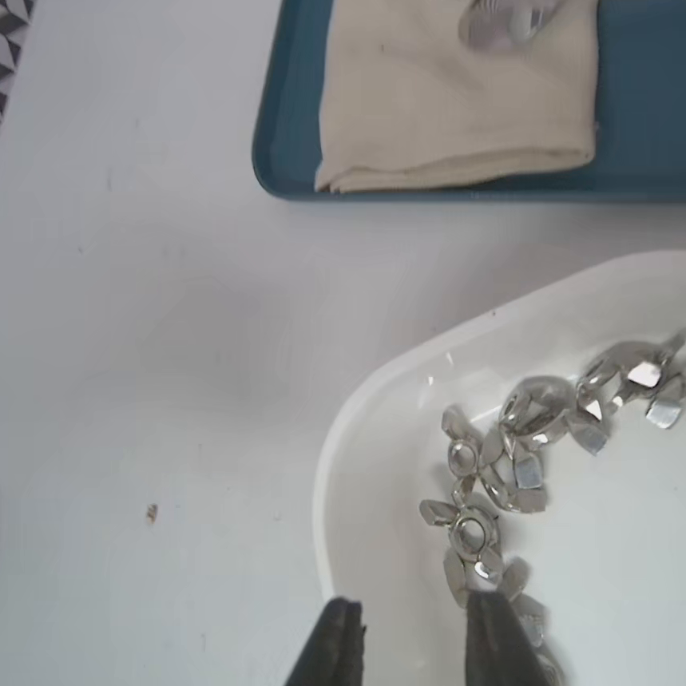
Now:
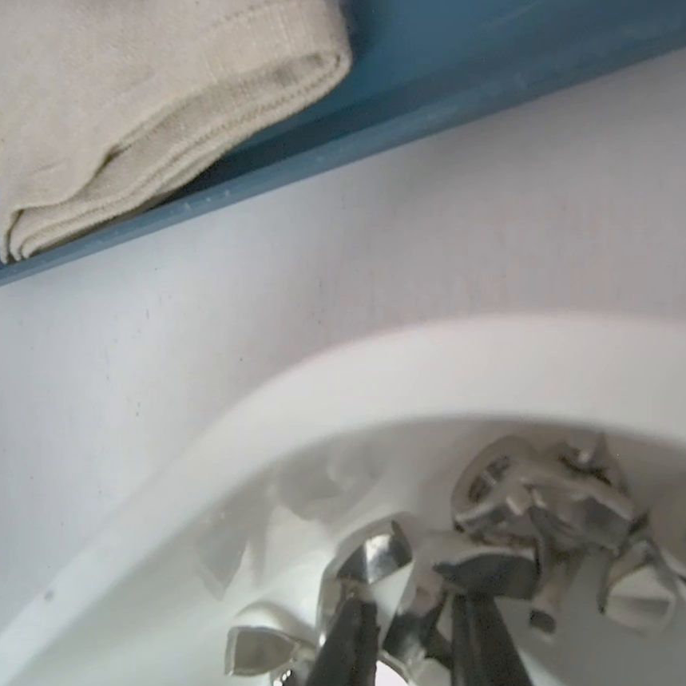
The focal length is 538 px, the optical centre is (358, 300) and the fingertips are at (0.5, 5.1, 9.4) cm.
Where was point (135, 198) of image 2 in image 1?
[433, 182]
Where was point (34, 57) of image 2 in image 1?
[401, 92]
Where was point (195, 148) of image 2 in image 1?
[494, 170]
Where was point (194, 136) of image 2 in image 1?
[494, 164]
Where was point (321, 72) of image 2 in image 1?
[574, 157]
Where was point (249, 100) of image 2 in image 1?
[533, 157]
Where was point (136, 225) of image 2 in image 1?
[422, 196]
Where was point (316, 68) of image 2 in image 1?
[573, 155]
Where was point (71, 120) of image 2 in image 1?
[421, 133]
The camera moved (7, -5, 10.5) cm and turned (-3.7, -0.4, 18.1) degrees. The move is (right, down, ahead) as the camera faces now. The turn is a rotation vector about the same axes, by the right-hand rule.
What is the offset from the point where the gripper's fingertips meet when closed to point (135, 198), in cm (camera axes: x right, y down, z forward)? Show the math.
Same point in image 1: (433, 182)
Lens distortion: small
Without the rotation = (433, 182) rotated by (3.7, 0.4, -18.1) degrees = (391, 127)
Shift in x = 391 - 135 = 256 px
Pixels from centre = 391 - 358 = 33 px
Depth = (focal length * move right - pixels from centre * move ahead) / shift = (538 * 7 - 33 * 10.5) / 256 = (3766 - 346.5) / 256 = 3419.5 / 256 = 13.4 cm
Right of the camera = (x - centre x) * depth / focal length = (135 - 358) * 13.4 / 538 = -5.6 cm
Down from the camera = (y - centre y) * depth / focal length = (198 - 300) * 13.4 / 538 = -2.5 cm
From the fingertips = (right, down, depth) - fingertips = (-5.6, -2.5, 13.4) - (0.5, 5.1, 9.4) = (-6.1, -7.6, 4.0) cm
Between the fingers? no
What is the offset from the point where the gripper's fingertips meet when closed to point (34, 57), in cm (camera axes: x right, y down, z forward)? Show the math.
Same point in image 1: (401, 92)
Lens distortion: small
Without the rotation = (401, 92) rotated by (3.7, 0.4, -18.1) degrees = (332, 48)
Shift in x = 332 - 34 = 298 px
Pixels from centre = 332 - 358 = -26 px
Depth = (focal length * move right - pixels from centre * move ahead) / shift = (538 * 7 - (-26) * 10.5) / 298 = (3766 - (-273)) / 298 = 4039 / 298 = 13.6 cm
Right of the camera ~ -8.3 cm
Down from the camera ~ -5.8 cm
From the fingertips = (right, down, depth) - fingertips = (-8.3, -5.8, 13.6) - (0.5, 5.1, 9.4) = (-8.8, -10.9, 4.2) cm
Between the fingers? no
